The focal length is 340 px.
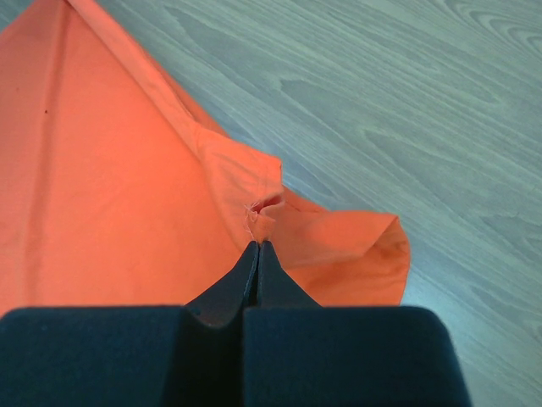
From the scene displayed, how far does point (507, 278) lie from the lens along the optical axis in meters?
0.286

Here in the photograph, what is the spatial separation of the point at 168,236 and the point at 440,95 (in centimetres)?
30.8

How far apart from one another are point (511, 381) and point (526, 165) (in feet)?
0.613

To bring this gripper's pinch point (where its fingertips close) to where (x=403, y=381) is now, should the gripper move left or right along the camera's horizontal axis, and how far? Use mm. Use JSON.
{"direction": "right", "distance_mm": 17}

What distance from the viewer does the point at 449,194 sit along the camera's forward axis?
1.011ft

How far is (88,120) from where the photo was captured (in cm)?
38.5

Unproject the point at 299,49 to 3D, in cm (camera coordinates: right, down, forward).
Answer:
(2.9, -17.2, 36.7)

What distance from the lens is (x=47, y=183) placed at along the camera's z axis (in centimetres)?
37.5

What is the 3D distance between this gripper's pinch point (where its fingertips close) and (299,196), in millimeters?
182

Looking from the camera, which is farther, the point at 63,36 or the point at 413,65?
the point at 63,36

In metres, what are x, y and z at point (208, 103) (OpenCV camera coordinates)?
(-0.071, -0.113, 0.369)

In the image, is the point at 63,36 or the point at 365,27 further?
the point at 63,36

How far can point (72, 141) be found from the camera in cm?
38.2

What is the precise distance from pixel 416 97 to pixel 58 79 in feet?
1.365

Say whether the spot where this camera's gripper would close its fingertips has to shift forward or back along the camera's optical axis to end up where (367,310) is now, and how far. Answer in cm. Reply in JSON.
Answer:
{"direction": "back", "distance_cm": 11.5}

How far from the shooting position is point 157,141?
0.365 metres

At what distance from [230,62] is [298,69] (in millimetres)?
78

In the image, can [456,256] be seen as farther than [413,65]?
No

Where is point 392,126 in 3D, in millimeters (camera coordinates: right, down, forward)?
(119, -79, 331)

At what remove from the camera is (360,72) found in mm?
350

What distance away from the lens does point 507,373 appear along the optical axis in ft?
0.887

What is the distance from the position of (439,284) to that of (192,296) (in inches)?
8.95

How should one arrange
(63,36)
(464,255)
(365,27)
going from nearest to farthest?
1. (464,255)
2. (365,27)
3. (63,36)

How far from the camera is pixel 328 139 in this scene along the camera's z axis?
339 millimetres

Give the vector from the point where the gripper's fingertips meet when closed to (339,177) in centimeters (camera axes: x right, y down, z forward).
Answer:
(7.0, -4.7, 17.9)

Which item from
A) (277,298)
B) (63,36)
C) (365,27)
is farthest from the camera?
(63,36)

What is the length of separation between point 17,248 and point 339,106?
1.245ft
